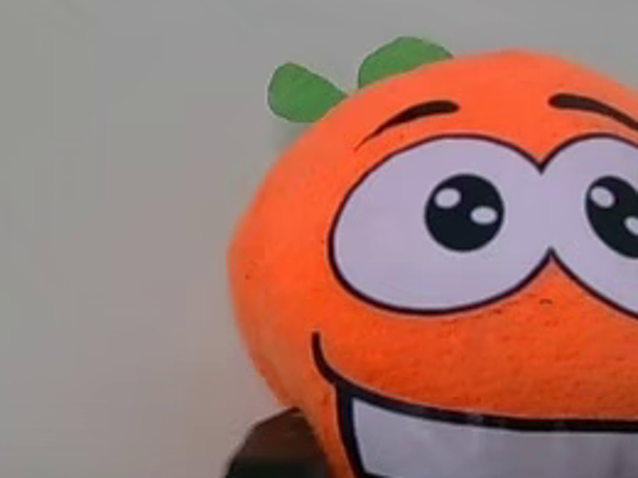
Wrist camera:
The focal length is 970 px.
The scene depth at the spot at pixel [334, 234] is 8.9 centimetres.
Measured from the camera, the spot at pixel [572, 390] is 7.7 centimetres away.
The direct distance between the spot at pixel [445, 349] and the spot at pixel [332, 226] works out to 1.7 centimetres.
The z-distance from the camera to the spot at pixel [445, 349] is 8.0 centimetres.
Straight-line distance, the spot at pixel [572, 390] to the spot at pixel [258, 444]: 2.8 centimetres.
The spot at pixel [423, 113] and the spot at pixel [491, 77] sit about 0.9 centimetres from each other.
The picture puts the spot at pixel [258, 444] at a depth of 8.5 centimetres.
